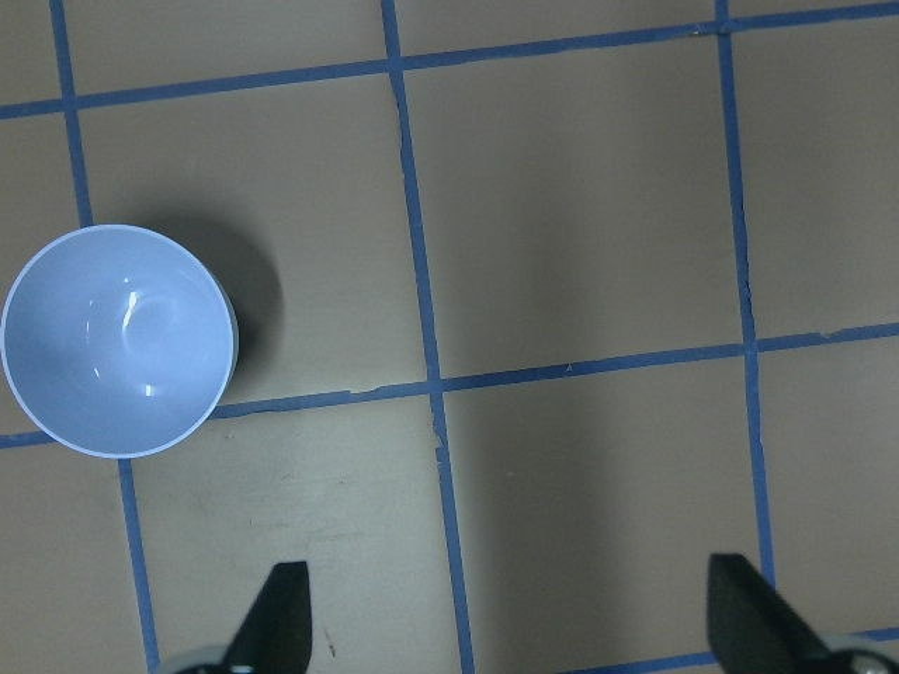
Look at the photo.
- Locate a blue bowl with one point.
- column 121, row 344
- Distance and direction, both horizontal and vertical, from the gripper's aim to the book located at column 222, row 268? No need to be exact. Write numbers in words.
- No book in view
